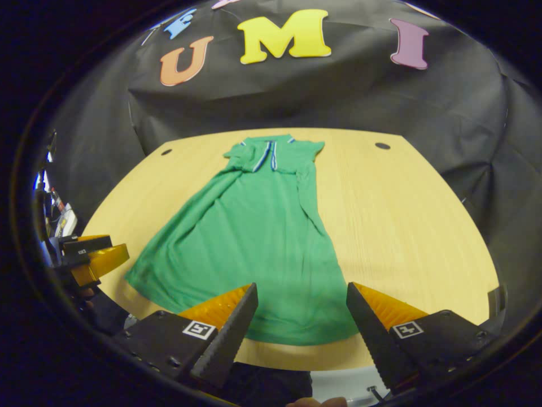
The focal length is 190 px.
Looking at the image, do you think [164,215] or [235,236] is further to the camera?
[164,215]

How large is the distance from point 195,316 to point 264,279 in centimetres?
14.2

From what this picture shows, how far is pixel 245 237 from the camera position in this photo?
0.907 feet

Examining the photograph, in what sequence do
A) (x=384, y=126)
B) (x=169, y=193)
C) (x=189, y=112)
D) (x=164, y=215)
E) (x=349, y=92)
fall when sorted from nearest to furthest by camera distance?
(x=164, y=215), (x=169, y=193), (x=349, y=92), (x=384, y=126), (x=189, y=112)

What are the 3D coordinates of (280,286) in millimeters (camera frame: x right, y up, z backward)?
(8, -119, -208)

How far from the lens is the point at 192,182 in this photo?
0.429 metres

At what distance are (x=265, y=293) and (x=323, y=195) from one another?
22.7 centimetres

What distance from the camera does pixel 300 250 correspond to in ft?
0.806

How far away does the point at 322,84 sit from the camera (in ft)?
1.643

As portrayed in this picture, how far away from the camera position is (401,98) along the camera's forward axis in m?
0.424

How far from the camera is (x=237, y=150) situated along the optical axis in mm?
518

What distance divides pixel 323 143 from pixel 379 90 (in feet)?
1.144

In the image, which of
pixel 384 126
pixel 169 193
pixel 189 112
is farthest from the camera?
pixel 189 112

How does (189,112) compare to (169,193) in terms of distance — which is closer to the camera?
(169,193)

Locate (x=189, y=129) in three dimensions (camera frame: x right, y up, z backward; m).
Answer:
(-0.440, 0.430, -0.796)

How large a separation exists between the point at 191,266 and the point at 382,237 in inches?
11.92

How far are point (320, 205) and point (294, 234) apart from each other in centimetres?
8.6

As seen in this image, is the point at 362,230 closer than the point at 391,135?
Yes

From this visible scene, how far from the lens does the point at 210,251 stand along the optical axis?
0.258 metres

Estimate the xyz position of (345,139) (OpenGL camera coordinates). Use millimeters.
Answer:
(247, 253, -544)

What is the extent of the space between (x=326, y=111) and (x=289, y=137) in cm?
21.4

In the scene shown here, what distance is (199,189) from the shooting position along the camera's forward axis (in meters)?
0.396

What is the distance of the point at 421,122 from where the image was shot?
44.3cm
